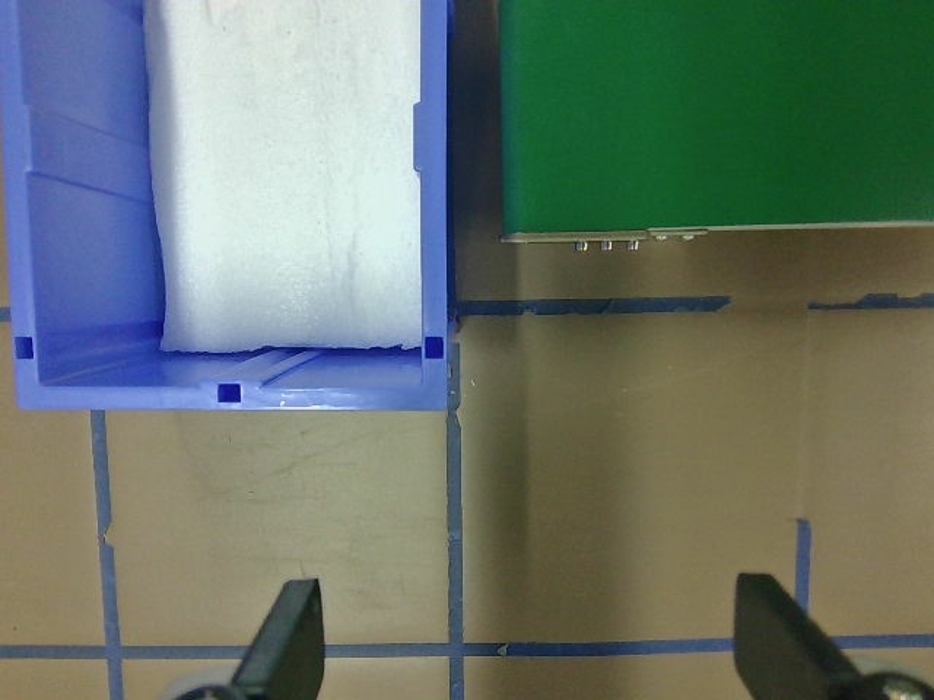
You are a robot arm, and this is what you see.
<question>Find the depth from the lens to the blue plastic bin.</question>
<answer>Roughly 35.2 cm</answer>
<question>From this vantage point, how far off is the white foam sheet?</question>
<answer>Roughly 40.8 cm</answer>
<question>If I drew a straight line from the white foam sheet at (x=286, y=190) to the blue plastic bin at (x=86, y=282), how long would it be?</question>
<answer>Roughly 12.2 cm</answer>
